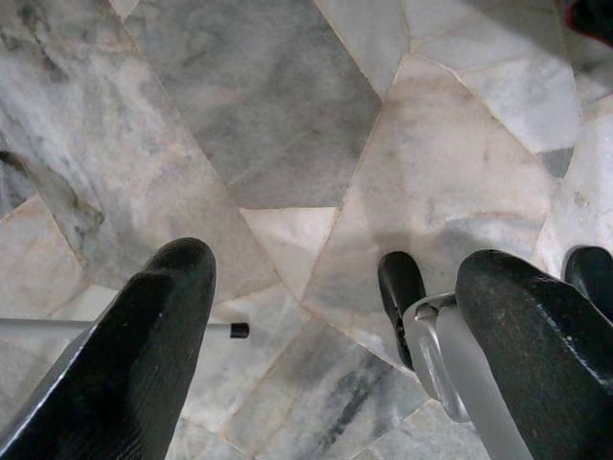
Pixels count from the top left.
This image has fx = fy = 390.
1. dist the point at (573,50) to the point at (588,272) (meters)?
0.358 m
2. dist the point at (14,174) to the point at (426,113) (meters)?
0.775 m
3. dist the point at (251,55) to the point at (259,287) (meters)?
0.404 m
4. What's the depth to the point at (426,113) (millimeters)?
649 mm
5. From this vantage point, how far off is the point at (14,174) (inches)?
29.6 in
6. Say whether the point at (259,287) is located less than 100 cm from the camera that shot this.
yes
